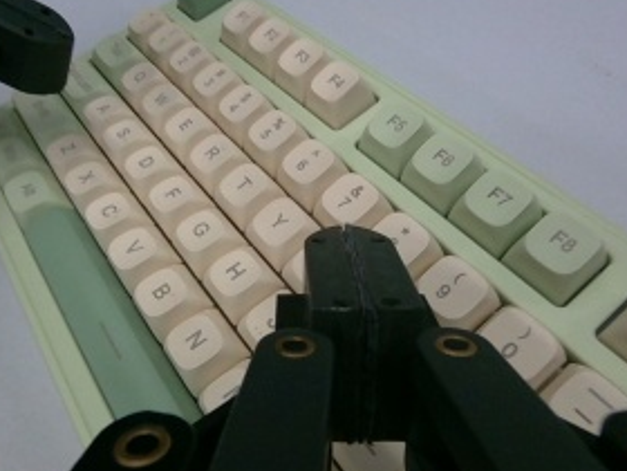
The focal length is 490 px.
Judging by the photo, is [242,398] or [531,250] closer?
[242,398]

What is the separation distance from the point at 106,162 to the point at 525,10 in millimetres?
196

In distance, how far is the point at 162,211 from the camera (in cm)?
14.7

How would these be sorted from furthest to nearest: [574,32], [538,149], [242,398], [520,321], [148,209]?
[574,32] → [538,149] → [148,209] → [520,321] → [242,398]

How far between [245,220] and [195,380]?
0.157 ft

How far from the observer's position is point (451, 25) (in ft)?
0.746

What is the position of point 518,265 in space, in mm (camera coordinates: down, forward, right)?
(7, 121, 50)

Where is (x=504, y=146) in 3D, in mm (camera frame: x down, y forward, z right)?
(-33, 181, 71)

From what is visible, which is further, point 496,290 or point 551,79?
point 551,79

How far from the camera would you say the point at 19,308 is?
17.0 centimetres

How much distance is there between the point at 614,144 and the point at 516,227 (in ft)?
0.280

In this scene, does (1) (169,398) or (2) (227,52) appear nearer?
(1) (169,398)

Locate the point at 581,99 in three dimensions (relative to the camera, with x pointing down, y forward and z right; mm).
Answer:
(-52, 190, 103)

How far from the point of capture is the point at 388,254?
0.094m

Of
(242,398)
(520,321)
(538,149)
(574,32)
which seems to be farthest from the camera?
(574,32)

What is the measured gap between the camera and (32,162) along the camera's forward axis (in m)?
0.171

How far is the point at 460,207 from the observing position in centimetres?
12.8

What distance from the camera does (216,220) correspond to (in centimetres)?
14.3

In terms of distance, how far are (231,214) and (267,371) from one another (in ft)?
0.286

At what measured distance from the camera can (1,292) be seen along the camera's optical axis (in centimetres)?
17.5

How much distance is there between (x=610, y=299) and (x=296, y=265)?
7.6 centimetres

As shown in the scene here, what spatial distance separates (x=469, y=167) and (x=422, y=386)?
0.257 feet

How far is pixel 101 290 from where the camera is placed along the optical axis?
136 mm
